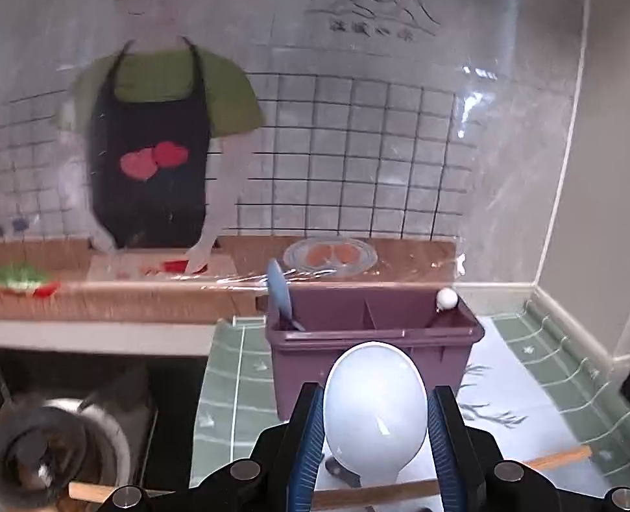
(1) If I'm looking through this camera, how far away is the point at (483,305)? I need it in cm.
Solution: Roughly 53.9 cm.
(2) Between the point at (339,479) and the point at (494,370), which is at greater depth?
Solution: The point at (494,370).
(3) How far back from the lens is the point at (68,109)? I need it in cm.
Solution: Roughly 40.2 cm.
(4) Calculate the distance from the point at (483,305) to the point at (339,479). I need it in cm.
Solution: Roughly 35.0 cm.
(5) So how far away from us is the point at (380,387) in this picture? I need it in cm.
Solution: Roughly 12.9 cm.
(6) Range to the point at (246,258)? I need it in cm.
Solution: Roughly 49.8 cm.
